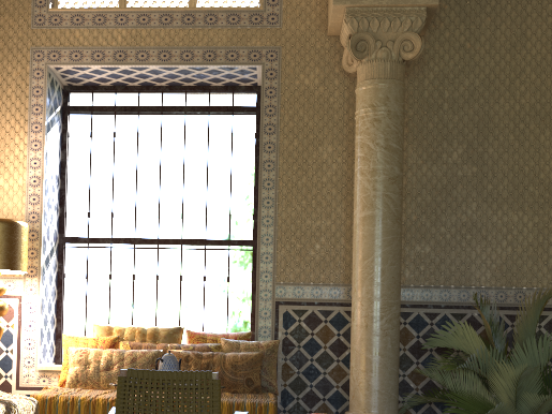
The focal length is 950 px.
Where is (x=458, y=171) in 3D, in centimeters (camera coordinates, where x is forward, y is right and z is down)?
(1234, 228, -43)

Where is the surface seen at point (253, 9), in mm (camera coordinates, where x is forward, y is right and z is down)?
(12614, -307, -2522)

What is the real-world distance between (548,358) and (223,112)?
18.2 ft

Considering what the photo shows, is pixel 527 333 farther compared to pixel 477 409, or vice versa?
pixel 527 333

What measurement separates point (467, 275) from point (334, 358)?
196 centimetres

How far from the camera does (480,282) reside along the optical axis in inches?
477

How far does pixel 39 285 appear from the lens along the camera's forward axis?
12114 millimetres

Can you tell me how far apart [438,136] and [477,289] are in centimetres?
198

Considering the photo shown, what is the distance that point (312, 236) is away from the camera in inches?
481

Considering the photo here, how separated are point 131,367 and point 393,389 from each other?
312cm

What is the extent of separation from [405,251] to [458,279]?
29.0 inches

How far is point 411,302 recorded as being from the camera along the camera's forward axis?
1209 cm

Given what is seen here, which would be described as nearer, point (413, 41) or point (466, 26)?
point (413, 41)

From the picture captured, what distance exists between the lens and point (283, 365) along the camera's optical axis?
12.0m

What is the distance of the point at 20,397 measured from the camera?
32.4 feet

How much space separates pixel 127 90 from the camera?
44.2ft

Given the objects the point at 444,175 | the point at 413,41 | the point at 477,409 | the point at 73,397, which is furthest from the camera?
the point at 444,175

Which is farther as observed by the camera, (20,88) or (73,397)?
(20,88)

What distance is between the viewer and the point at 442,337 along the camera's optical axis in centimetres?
1096

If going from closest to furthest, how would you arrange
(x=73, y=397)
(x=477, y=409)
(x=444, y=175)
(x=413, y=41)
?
(x=477, y=409) → (x=73, y=397) → (x=413, y=41) → (x=444, y=175)

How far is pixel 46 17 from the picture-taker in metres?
12.6

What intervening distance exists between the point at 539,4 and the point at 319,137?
319 centimetres

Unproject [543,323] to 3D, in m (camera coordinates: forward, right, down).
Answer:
(12.06, 3.32, 1.46)
